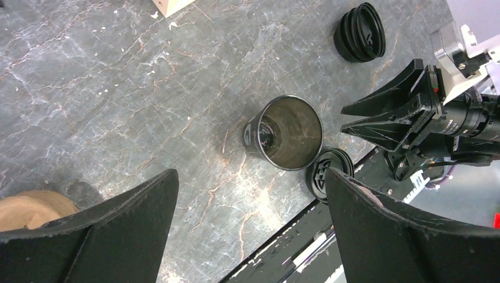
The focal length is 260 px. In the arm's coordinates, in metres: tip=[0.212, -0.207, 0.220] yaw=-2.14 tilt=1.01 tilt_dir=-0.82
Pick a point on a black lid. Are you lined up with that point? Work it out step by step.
Black lid: pixel (334, 158)
Where the gripper would land if it went straight down: (195, 168)
Offset right in the picture ≈ 0.218 m
Offset up in the picture ≈ 0.011 m
Picture right, in the arm's axes = (cos(yaw), sin(yaw)) = (cos(-2.14), sin(-2.14)) = (-0.539, -0.842)
Picture up, in the arm's axes = (-sin(yaw), cos(yaw)) = (0.842, -0.539)
Move = offset right * picture right + offset up * picture up = 0.218 * (-0.539, -0.842) + 0.011 * (0.842, -0.539) = (-0.108, -0.189) m
Goal = tip + move = (0.212, -0.207) + (-0.108, -0.189) = (0.104, -0.396) m
Distance to move = sqrt((-0.108)^2 + (-0.189)^2) = 0.218 m
Lined up (within 0.02 m)? 0.218 >= 0.02, so no
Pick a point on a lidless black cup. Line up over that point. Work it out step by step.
Lidless black cup: pixel (283, 131)
Where the gripper would land if it went straight down: (195, 168)
Offset right in the picture ≈ 0.124 m
Offset up in the picture ≈ 0.052 m
Picture right, in the arm's axes = (cos(yaw), sin(yaw)) = (cos(-2.14), sin(-2.14)) = (-0.539, -0.842)
Picture up, in the arm's axes = (-sin(yaw), cos(yaw)) = (0.842, -0.539)
Move = offset right * picture right + offset up * picture up = 0.124 * (-0.539, -0.842) + 0.052 * (0.842, -0.539) = (-0.023, -0.132) m
Goal = tip + move = (0.212, -0.207) + (-0.023, -0.132) = (0.189, -0.339) m
Distance to move = sqrt((-0.023)^2 + (-0.132)^2) = 0.134 m
Lined up already (within 0.02 m)? 0.134 >= 0.02, so no
